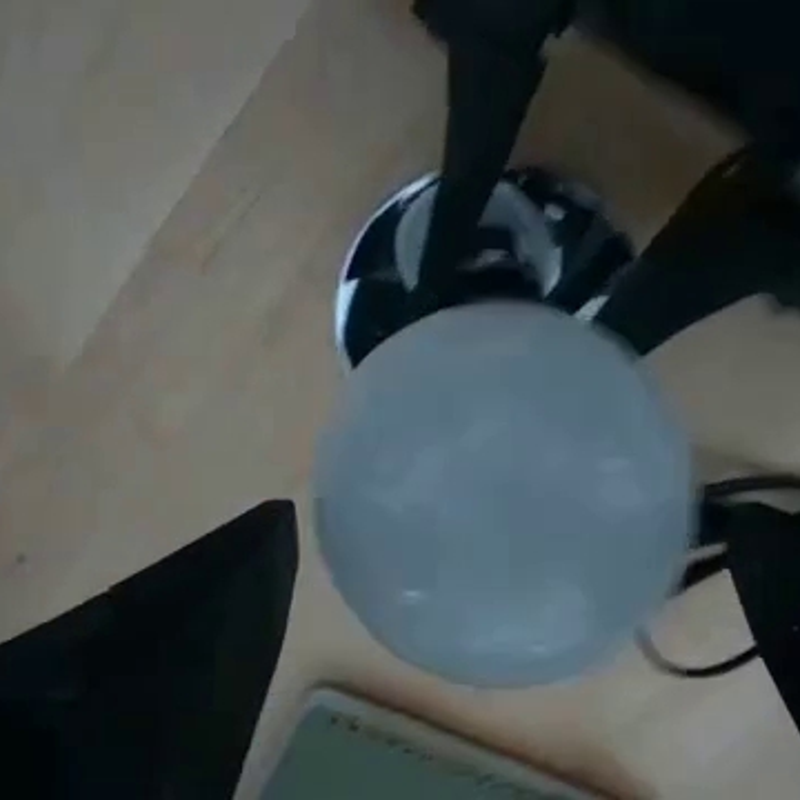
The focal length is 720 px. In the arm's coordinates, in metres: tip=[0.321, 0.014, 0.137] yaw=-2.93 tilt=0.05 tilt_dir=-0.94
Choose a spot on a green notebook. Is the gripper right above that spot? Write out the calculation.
Green notebook: pixel (365, 754)
Where the gripper would land: (510, 518)
Error right in the picture ≈ -0.043 m
Error up in the picture ≈ -0.170 m
Picture right, in the arm's axes = (cos(yaw), sin(yaw)) = (cos(-2.93), sin(-2.93)) = (-0.978, -0.210)
Picture up, in the arm's axes = (-sin(yaw), cos(yaw)) = (0.210, -0.978)
Move = error right · picture right + error up · picture up = -0.043 · (-0.978, -0.210) + (-0.170) · (0.210, -0.978) = (0.006, 0.175) m
Target = tip + move = (0.321, 0.014) + (0.006, 0.175) = (0.327, 0.189) m
Distance to move = √(0.006² + 0.175²) = 0.175 m
Lined up (within 0.02 m)? 0.175 ≥ 0.02, so no
